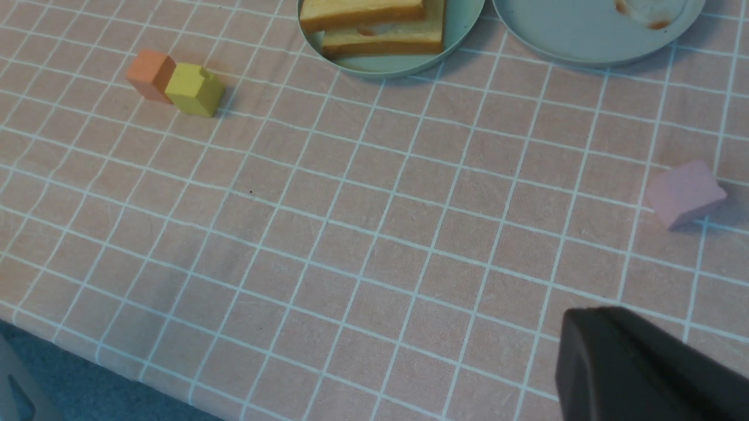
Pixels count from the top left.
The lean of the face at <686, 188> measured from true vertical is 90°.
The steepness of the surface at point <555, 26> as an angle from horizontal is 3°.
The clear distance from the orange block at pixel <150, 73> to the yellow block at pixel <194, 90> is 0.015m.
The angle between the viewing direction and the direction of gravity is 26°.
